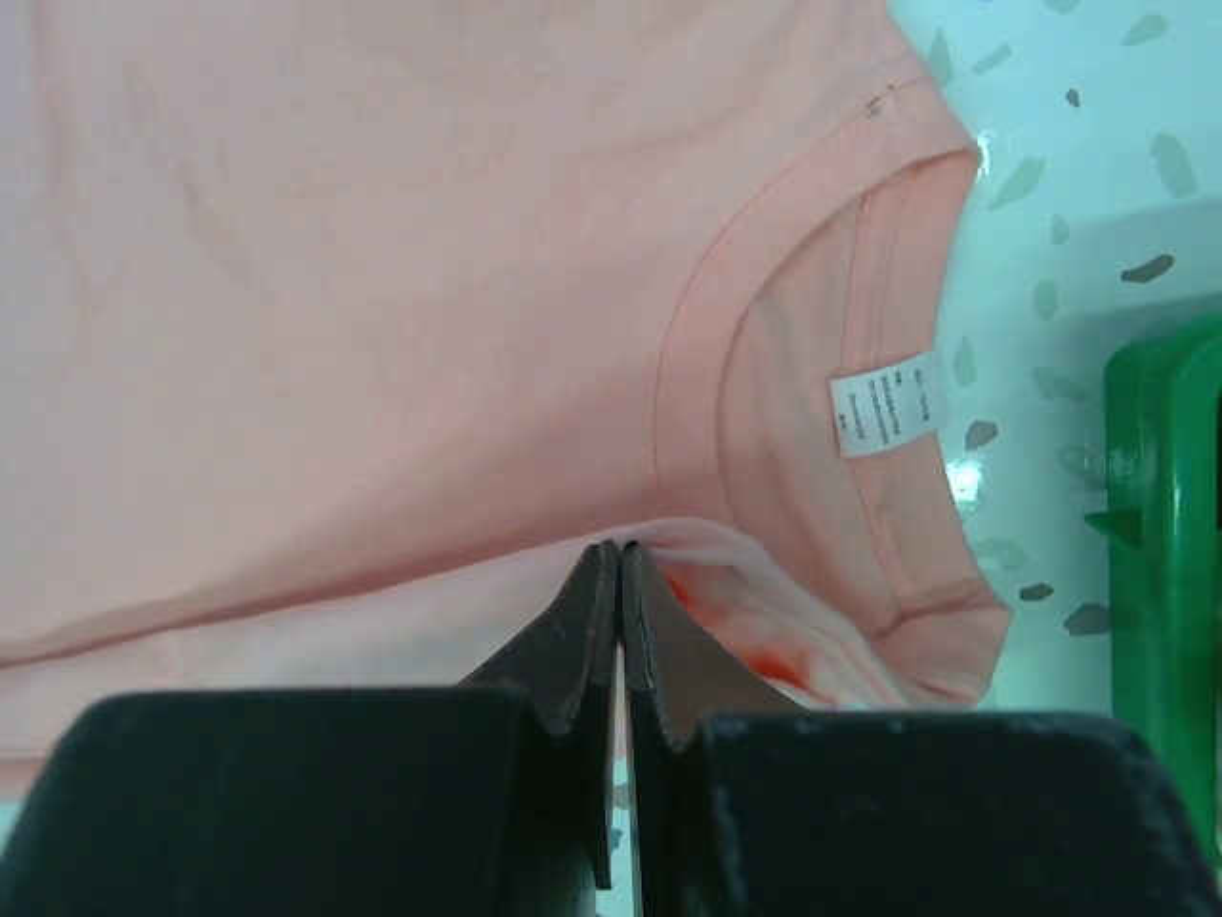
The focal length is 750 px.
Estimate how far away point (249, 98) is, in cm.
23.4
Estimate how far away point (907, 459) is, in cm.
23.6
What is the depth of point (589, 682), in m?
0.08
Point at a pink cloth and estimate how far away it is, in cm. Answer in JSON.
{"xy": [396, 295], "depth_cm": 24.5}
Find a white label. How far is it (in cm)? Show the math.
Position in the image: (888, 405)
Endpoints: (836, 422), (944, 390)
Span in pixels = √((944 − 836)² + (422 − 390)²) = 113 px
True span ≈ 3.5 cm
Distance = focal length × true span ÷ span in pixels = 750 × 3.5 ÷ 113 = 23.2 cm
